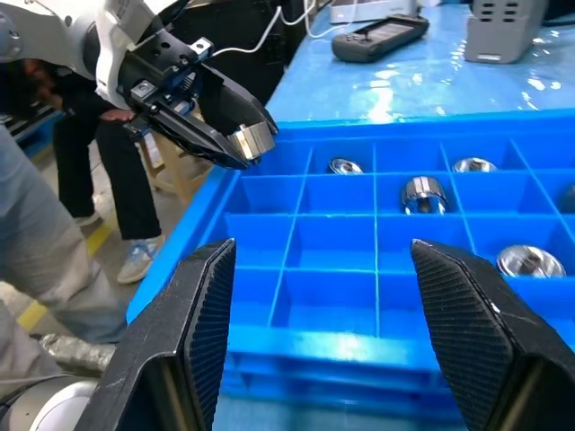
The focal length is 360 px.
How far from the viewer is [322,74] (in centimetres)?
58.4

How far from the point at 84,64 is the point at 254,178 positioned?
0.503 feet

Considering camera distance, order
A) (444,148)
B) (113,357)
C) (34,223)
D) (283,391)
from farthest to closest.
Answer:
(34,223), (444,148), (283,391), (113,357)

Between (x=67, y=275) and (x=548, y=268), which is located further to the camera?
(x=67, y=275)

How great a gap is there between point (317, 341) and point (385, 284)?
0.221 feet

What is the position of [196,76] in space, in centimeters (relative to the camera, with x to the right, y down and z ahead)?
(-6.4, -10.2, 25.6)

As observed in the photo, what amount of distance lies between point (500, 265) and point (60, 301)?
87.7 centimetres

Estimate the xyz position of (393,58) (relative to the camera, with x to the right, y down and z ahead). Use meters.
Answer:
(0.186, -0.268, 0.596)

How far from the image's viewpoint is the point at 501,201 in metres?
0.248

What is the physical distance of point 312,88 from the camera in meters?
0.544

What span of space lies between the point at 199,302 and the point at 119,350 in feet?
0.054

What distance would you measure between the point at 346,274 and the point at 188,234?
0.098m

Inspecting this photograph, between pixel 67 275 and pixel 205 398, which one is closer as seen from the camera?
pixel 205 398

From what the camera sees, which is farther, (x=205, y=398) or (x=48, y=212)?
(x=48, y=212)

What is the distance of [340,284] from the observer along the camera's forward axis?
205 mm

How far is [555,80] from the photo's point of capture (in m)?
0.451

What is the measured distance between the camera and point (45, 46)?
0.256 m

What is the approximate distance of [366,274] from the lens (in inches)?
7.79

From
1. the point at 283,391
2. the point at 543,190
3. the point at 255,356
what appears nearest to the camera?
the point at 255,356

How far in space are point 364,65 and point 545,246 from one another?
0.461m

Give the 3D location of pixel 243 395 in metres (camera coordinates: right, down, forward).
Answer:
(-0.022, 0.098, 0.193)

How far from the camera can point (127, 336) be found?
0.211ft

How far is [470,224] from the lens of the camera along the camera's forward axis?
0.722 feet
